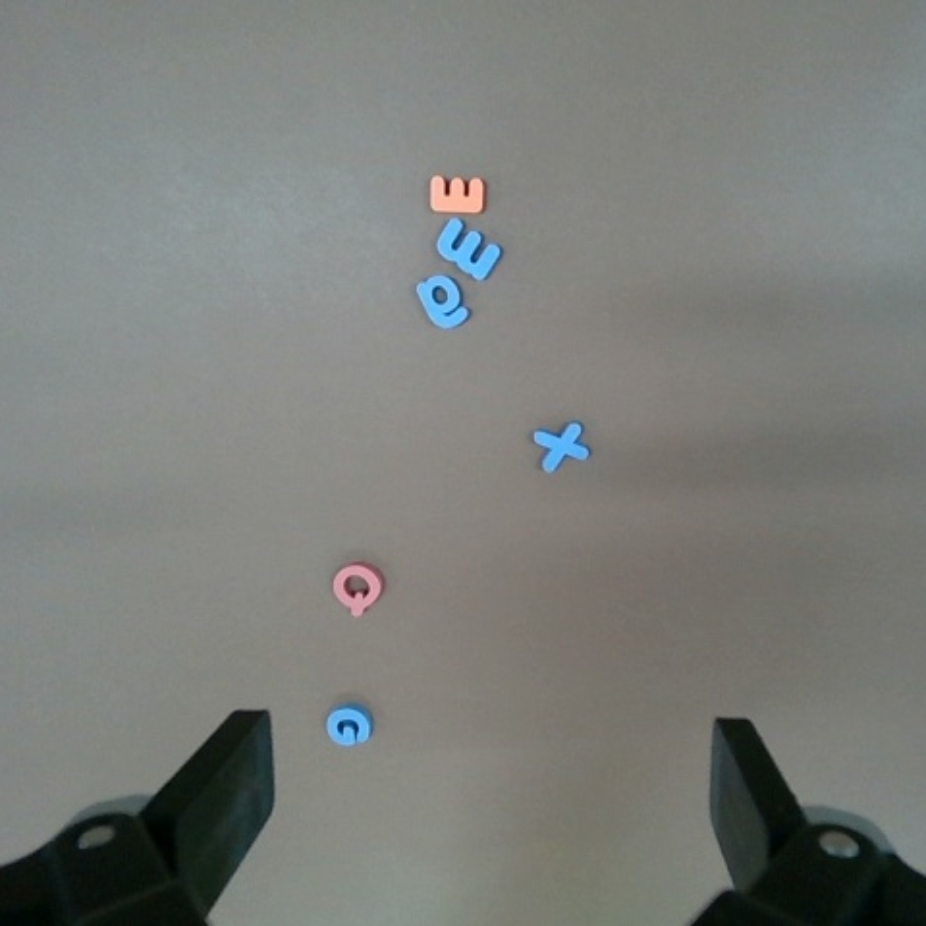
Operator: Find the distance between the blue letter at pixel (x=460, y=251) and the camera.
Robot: 46.6 cm
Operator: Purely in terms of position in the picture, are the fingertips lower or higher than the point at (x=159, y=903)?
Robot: higher
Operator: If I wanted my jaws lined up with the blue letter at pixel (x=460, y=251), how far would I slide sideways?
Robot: left: 4.0 cm
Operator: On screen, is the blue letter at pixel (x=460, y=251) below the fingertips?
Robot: no
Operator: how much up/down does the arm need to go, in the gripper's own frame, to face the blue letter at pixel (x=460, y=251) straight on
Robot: up: 17.2 cm
